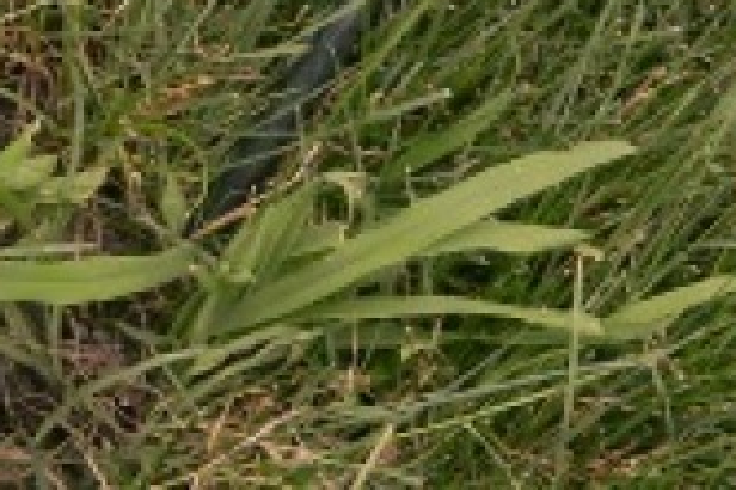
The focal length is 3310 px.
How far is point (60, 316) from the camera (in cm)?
92.4
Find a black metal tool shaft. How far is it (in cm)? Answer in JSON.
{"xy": [335, 37], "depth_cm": 96.2}
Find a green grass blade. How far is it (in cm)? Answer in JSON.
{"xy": [416, 233], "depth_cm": 89.5}
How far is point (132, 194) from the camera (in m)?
0.95
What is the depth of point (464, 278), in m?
0.96
